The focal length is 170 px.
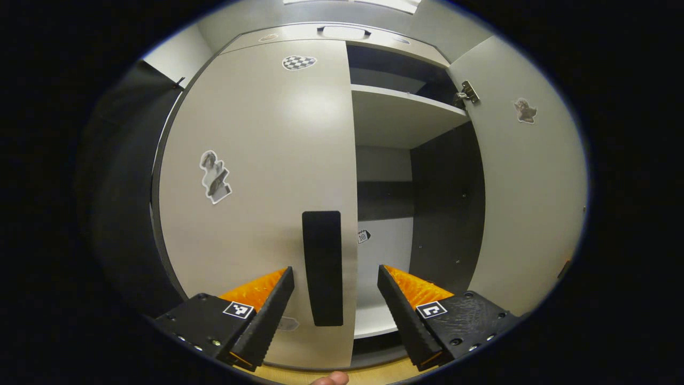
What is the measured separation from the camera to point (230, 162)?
0.138 metres

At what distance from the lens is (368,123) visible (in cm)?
29.3

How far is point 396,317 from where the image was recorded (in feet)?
0.264

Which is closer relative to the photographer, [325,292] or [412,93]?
[325,292]

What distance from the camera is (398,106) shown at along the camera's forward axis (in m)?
0.218

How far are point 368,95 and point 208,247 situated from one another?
28.6 centimetres

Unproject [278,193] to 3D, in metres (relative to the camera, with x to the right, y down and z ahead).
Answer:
(-0.056, -0.002, 0.147)

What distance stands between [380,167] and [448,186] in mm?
196

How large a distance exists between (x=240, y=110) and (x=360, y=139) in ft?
0.960

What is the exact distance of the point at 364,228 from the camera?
45.9cm

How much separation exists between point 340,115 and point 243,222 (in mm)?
154

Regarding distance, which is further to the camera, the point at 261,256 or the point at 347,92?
the point at 347,92

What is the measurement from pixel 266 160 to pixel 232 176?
1.54 inches

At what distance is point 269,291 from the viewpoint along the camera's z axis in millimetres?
96

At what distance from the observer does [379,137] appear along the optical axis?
0.368 meters

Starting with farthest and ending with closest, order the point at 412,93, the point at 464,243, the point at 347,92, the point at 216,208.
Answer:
the point at 412,93 → the point at 464,243 → the point at 347,92 → the point at 216,208

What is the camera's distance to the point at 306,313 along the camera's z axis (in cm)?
14.5

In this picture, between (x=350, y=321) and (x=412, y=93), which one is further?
(x=412, y=93)

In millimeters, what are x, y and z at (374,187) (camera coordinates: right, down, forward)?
(90, -25, 458)

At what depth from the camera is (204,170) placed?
132mm

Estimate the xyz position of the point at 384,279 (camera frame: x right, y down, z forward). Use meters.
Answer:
(0.037, 0.081, 0.127)

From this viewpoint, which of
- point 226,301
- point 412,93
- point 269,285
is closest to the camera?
point 226,301

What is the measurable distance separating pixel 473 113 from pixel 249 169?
0.347m
